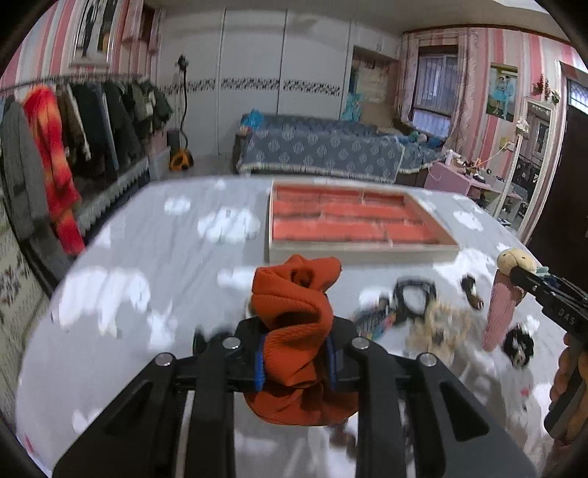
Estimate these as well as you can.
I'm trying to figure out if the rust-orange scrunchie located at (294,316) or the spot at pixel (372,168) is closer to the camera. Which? the rust-orange scrunchie located at (294,316)
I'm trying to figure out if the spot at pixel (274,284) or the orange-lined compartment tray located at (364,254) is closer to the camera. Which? the spot at pixel (274,284)
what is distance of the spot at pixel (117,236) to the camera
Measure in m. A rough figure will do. 0.31 m
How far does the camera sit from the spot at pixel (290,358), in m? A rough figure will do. 0.08 m
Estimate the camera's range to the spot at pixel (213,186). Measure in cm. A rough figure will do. 51 cm
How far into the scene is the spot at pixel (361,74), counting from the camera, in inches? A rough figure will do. 116 in
